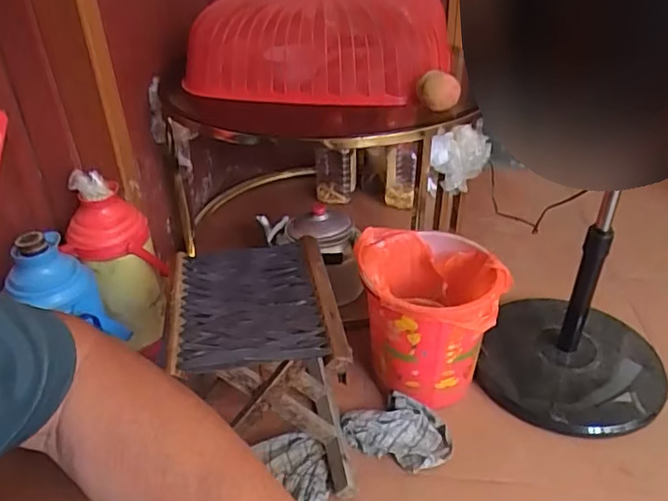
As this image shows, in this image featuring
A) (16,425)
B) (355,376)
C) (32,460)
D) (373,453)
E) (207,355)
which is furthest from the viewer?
(355,376)

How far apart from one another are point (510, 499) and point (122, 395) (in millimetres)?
771

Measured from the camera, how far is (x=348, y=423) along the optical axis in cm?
101.7

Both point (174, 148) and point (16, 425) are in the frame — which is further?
point (174, 148)

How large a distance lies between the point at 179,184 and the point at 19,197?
1.340 feet

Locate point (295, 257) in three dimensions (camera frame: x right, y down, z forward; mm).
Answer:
(-63, 11, 943)

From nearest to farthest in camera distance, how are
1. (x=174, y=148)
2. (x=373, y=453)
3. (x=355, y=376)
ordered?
(x=373, y=453) < (x=355, y=376) < (x=174, y=148)

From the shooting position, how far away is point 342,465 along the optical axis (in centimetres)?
93.8

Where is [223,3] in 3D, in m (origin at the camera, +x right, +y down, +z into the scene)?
(-0.218, -0.490, 1.132)

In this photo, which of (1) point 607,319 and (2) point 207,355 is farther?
(1) point 607,319

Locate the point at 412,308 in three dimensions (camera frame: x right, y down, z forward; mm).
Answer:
(124, 92, 912)

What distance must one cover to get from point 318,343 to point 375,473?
328mm

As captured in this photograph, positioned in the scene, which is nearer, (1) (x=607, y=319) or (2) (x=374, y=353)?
(2) (x=374, y=353)

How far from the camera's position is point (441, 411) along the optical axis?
1.065 metres

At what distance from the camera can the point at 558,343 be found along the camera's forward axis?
113.5 cm

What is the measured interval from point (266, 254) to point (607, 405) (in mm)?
782

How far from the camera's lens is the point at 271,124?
3.888ft

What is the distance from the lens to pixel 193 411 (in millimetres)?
351

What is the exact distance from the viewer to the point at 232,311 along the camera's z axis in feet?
2.813

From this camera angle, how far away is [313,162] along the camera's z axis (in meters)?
1.682

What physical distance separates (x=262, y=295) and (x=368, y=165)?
3.111 ft

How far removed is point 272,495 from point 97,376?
13.0 cm

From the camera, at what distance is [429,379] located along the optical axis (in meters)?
1.022
